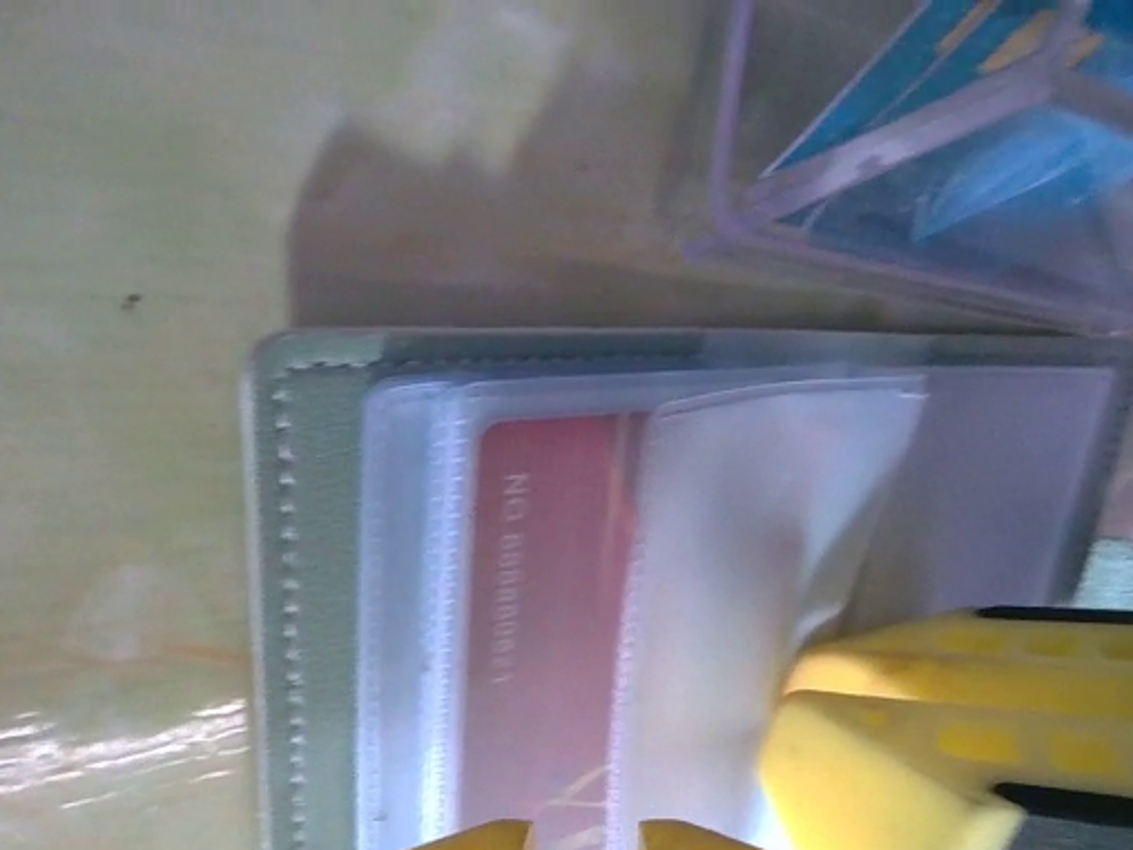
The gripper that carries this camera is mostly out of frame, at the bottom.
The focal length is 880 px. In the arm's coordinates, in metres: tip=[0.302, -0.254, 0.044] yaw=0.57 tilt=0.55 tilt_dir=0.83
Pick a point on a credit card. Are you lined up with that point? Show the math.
Credit card: at (543, 625)
Where the gripper would land: (502, 713)
Error right in the image ≈ 0.006 m
Error up in the image ≈ 0.011 m
Image right, in the arm's axes = (cos(yaw), sin(yaw)) = (cos(0.57), sin(0.57)) = (0.842, 0.540)
Image up, in the arm's axes = (-sin(yaw), cos(yaw)) = (-0.540, 0.842)
Move = error right × image right + error up × image up = 0.006 × (0.842, 0.540) + 0.011 × (-0.540, 0.842) = (-0.001, 0.013) m
New position = tip + move = (0.302, -0.254) + (-0.001, 0.013) = (0.301, -0.241) m
Distance to move = √((-0.001)² + 0.013²) = 0.013 m
Lined up (within 0.02 m)? 0.013 < 0.02, so yes
